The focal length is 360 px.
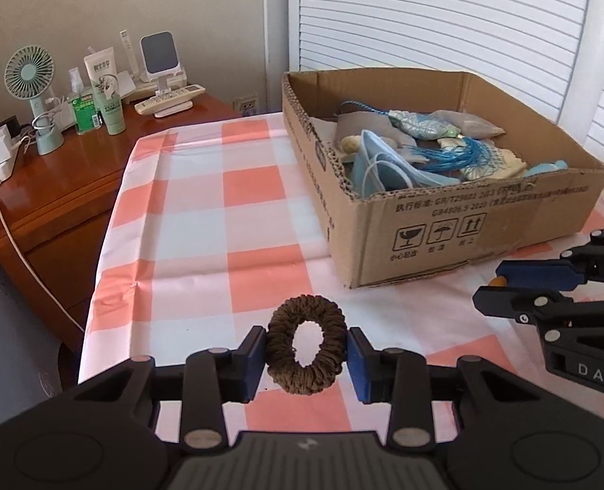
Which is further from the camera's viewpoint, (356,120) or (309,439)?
(356,120)

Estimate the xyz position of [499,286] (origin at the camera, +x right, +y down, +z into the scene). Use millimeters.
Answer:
(116, 24, 186)

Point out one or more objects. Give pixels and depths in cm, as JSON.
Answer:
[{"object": "box", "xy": [478, 222], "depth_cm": 21.4}, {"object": "wooden nightstand", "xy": [74, 169], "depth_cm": 47.0}, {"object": "fan", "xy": [33, 89], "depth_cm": 45.5}, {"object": "brown hair scrunchie", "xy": [307, 345], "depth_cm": 20.9}]

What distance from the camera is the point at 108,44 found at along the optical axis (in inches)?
25.43

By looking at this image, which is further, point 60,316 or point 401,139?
point 60,316

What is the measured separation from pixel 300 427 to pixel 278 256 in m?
0.126

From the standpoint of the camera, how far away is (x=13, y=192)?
43.9 centimetres

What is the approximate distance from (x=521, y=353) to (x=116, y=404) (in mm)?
229

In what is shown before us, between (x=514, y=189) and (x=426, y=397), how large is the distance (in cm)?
18.4

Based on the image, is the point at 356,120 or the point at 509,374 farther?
the point at 356,120

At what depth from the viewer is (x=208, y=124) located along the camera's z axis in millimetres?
426

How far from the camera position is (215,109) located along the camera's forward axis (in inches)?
23.61

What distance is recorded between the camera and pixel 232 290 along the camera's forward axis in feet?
0.780

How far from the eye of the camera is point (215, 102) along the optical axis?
62.2 centimetres

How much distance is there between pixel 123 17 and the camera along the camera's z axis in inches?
24.67

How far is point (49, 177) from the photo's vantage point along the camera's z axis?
46.0 cm

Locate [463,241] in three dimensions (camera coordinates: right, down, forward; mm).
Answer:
(110, -3, 224)

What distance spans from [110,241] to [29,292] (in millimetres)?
333
